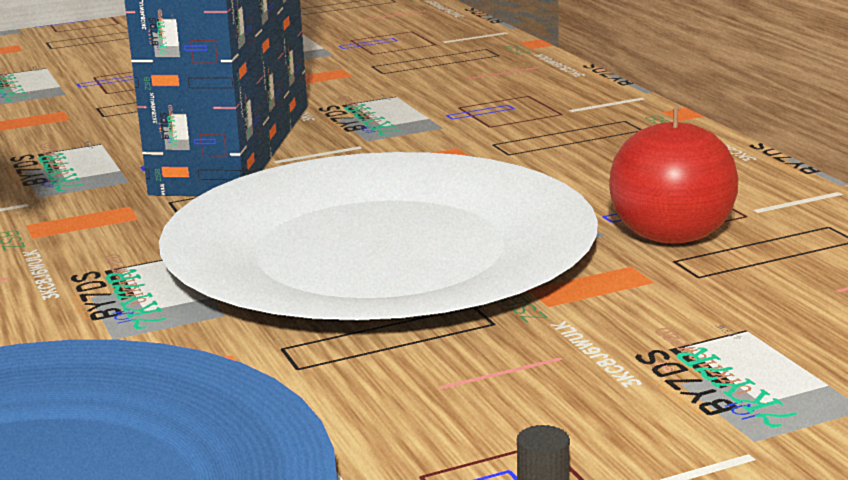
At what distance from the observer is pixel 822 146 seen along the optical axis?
1.080 meters

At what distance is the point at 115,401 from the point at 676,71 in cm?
78.7

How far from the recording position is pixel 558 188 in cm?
76.2

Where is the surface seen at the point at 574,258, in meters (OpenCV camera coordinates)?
(0.072, 0.009, 0.674)

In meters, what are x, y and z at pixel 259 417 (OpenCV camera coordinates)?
(-0.064, 0.069, 0.552)

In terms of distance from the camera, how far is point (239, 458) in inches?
20.81

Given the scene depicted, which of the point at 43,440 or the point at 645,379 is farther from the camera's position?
the point at 645,379

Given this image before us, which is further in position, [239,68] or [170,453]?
[239,68]

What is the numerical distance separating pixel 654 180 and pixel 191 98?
267 millimetres

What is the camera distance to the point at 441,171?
802 millimetres

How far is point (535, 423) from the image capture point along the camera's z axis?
56.4cm

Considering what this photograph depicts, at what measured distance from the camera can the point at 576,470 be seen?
0.531 metres

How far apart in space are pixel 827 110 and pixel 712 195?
0.413 m

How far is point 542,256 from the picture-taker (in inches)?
27.04

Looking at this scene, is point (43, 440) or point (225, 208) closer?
point (43, 440)

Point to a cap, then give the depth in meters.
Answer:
(543, 453), 0.510 meters

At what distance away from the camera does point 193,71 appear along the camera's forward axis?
78.4cm

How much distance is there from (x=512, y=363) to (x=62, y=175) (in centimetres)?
36.7
